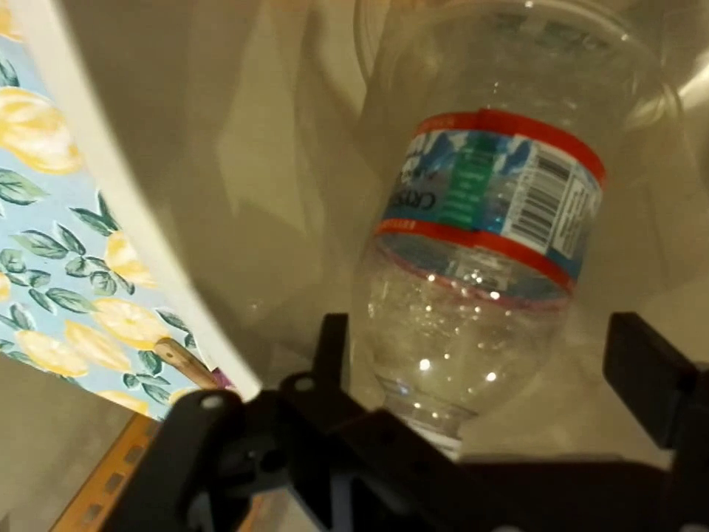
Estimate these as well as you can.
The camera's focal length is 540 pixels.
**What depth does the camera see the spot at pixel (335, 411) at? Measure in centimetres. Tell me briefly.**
Its depth is about 10.7 centimeters.

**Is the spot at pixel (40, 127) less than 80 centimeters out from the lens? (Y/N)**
Y

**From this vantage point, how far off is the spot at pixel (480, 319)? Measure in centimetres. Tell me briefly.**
Roughly 14.1 centimeters from the viewpoint.

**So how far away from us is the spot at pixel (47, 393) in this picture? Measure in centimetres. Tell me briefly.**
Roughly 143.4 centimeters from the viewpoint.

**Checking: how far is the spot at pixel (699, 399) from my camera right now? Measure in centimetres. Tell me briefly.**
The camera is 10.4 centimeters from the spot at pixel (699, 399).

